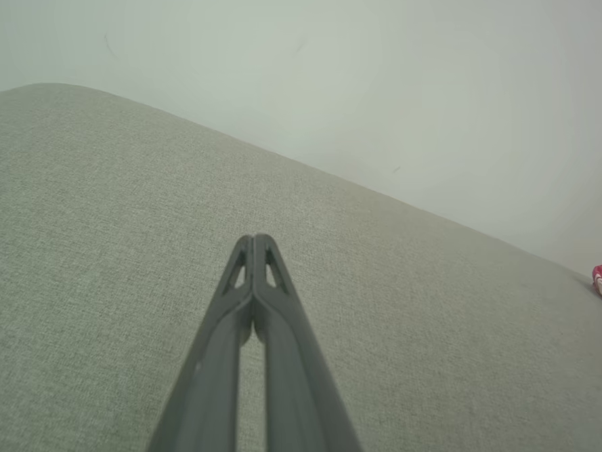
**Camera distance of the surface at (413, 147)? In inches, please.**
Roughly 26.1 in

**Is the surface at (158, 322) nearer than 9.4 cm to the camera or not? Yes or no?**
No

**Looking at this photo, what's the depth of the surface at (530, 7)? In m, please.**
Roughly 0.555 m

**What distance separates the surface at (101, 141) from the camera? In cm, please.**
Roughly 30.4 cm

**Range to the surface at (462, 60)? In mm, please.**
Roughly 589 mm

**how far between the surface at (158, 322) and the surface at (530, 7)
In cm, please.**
Roughly 69.7 cm

